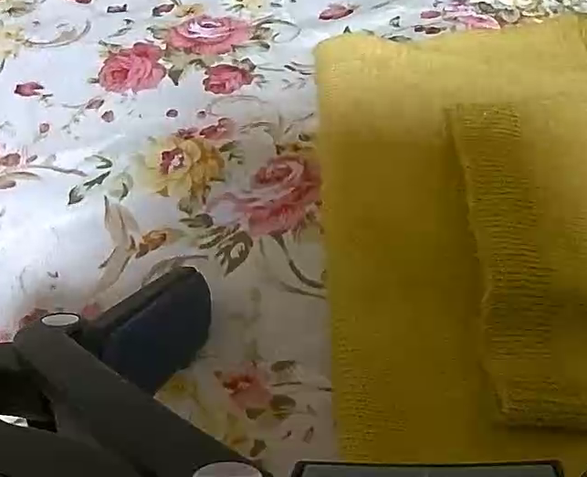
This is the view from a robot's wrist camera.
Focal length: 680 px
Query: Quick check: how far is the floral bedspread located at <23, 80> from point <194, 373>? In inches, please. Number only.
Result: 5.0
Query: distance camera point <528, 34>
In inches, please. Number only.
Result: 7.8
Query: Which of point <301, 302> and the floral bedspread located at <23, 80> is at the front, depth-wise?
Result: point <301, 302>
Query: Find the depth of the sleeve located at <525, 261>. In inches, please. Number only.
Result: 5.3
